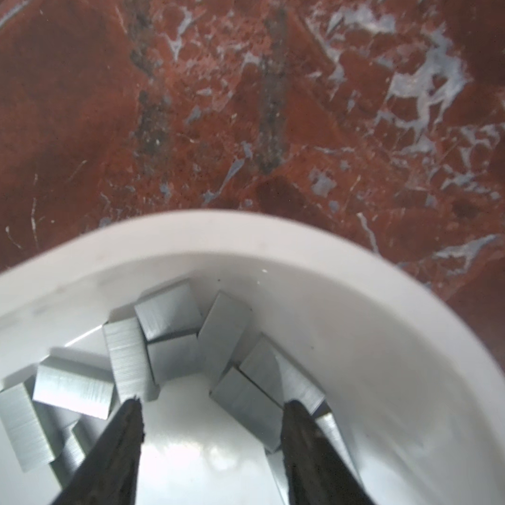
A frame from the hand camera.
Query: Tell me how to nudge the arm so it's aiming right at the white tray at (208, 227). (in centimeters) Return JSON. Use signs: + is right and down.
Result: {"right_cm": 0.1, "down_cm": -6.7}
